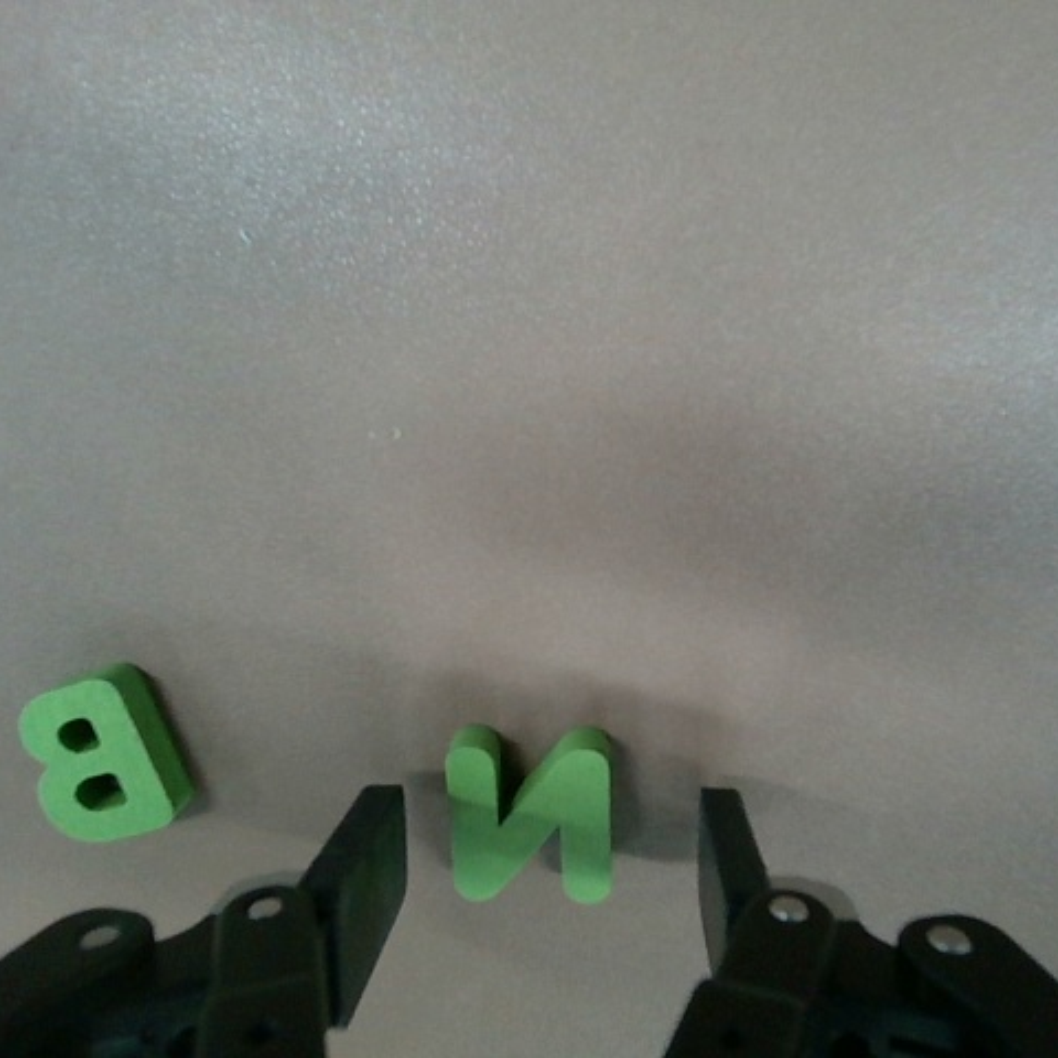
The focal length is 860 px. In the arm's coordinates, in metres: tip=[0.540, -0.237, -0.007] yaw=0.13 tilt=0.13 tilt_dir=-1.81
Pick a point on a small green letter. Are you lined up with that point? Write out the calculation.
Small green letter: at (113, 783)
Going straight down, the gripper lands at: (549, 857)
Gap right in the picture: about -0.085 m
Gap up in the picture: about 0.016 m
Picture right, in the arm's axes = (cos(yaw), sin(yaw)) = (cos(0.13), sin(0.13)) = (0.992, 0.130)
Picture up, in the arm's axes = (-sin(yaw), cos(yaw)) = (-0.130, 0.992)
Move = gap right * picture right + gap up * picture up = -0.085 * (0.992, 0.130) + 0.016 * (-0.130, 0.992) = (-0.086, 0.005) m
Target = tip + move = (0.540, -0.237) + (-0.086, 0.005) = (0.454, -0.232) m
Length of the move = sqrt((-0.086)^2 + 0.005^2) = 0.086 m
Lined up (within 0.02 m)? 0.086 >= 0.02, so no
